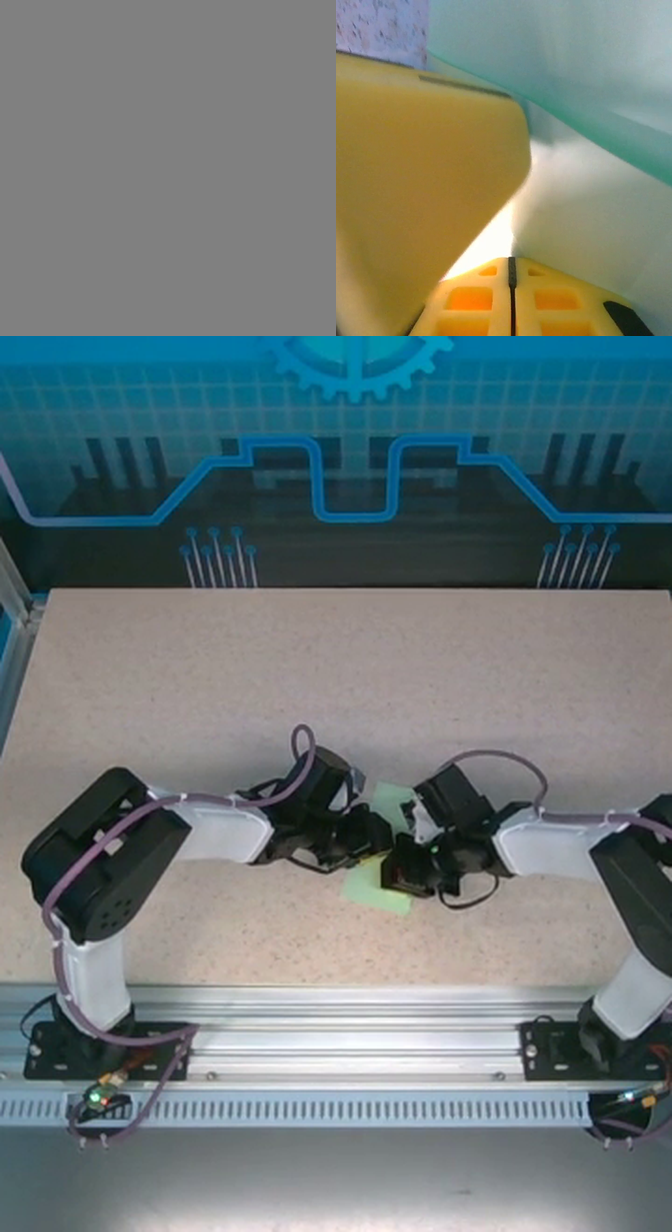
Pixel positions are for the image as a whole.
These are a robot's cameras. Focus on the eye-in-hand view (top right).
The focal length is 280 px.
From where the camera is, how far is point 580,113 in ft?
0.20

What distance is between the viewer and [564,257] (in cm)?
7.9

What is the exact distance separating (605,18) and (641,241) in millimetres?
49

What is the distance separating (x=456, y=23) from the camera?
7.6 cm

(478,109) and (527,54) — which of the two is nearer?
(478,109)

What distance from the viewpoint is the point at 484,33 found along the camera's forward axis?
71 millimetres

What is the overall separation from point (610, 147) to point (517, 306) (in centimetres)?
4.1

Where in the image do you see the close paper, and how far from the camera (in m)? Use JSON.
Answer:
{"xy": [620, 211], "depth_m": 0.064}

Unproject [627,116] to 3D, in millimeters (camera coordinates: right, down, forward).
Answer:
(25, -11, 56)

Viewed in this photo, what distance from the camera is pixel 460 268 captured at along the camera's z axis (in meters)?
0.12

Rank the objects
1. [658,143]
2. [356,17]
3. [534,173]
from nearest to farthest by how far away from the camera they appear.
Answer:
[658,143], [534,173], [356,17]

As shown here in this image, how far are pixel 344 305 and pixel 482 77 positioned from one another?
0.06 metres

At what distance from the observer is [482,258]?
10.6 cm

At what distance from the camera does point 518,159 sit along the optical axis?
5.2cm

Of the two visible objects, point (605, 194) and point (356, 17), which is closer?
point (605, 194)

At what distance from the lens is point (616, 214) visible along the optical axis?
6.5 centimetres

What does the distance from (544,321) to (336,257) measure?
44 millimetres

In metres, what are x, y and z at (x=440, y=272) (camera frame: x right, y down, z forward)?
(-0.009, 0.015, 0.039)
